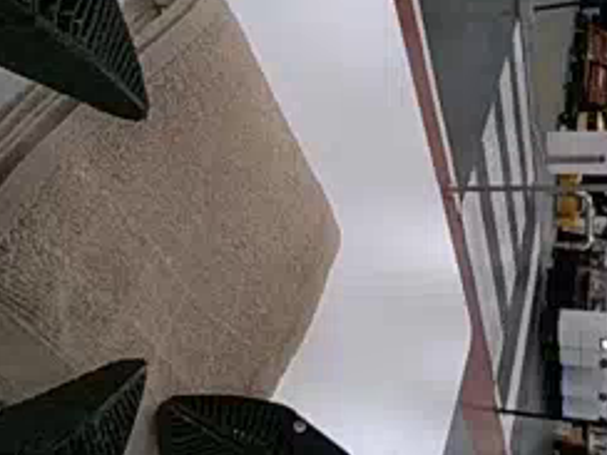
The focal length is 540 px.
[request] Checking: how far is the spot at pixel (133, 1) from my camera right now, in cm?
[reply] Roughly 24.3 cm from the viewpoint.
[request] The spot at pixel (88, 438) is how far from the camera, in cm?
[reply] Around 15.1 cm.
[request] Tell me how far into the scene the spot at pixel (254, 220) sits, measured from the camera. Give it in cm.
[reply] Estimated at 28.1 cm.
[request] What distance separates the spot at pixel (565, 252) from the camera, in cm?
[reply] Roughly 732.8 cm.
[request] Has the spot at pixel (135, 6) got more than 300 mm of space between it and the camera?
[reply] Nope
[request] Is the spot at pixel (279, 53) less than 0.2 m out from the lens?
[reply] Nope
